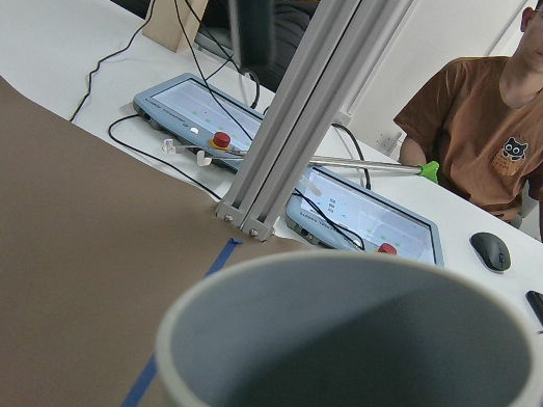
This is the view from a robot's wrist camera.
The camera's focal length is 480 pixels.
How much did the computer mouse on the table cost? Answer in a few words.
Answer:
Can't tell from the photo.
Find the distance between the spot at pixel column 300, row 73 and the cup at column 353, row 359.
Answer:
about 345 mm
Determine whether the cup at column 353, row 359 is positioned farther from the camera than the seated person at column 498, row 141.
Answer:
no
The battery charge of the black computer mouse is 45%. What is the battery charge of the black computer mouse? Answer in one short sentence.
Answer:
The mouse's battery charge is 45%.
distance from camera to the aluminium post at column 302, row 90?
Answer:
about 454 mm
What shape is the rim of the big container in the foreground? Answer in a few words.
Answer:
Round.
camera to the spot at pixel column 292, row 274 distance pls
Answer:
about 142 mm
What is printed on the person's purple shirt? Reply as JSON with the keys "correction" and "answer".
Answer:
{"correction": "The shirt is brown, not purple.", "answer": "a dark cartoon animal face that looks like a cat"}
